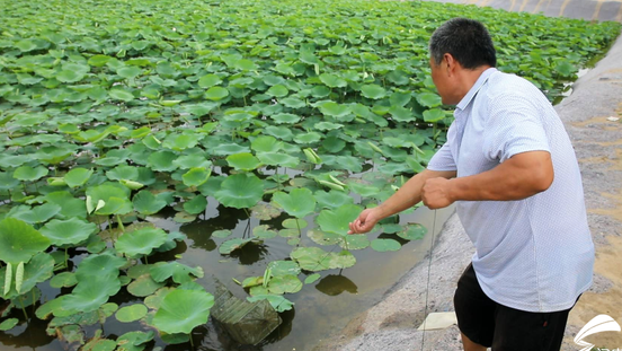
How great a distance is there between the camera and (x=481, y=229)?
4.06 feet

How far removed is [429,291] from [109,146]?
2940 millimetres

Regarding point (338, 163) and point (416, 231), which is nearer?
point (416, 231)

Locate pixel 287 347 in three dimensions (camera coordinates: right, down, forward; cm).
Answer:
(-11, 85, 227)

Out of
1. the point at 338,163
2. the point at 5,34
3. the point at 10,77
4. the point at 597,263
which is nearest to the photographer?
the point at 597,263

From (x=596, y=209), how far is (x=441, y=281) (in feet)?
4.29

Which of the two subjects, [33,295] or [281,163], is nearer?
[33,295]

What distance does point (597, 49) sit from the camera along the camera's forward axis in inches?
378

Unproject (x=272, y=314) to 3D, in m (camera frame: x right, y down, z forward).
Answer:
(-0.19, 0.69, 2.27)

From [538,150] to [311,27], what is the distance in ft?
25.3

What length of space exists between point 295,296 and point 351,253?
52 cm

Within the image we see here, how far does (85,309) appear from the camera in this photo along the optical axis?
2145 millimetres

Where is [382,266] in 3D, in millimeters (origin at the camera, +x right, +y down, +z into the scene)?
(456, 580, 2898)

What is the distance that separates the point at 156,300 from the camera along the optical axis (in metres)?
2.41

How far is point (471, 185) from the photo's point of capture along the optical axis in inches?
43.0

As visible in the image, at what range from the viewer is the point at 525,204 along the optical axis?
1.12 meters

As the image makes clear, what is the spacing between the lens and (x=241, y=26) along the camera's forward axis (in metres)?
8.78

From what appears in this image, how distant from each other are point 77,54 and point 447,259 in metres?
6.13

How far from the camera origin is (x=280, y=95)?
4.90 metres

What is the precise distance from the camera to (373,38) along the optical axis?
26.8 ft

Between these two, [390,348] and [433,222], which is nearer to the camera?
[390,348]

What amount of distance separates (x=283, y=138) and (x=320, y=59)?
3028 mm

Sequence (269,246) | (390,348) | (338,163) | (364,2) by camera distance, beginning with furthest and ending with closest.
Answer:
1. (364,2)
2. (338,163)
3. (269,246)
4. (390,348)
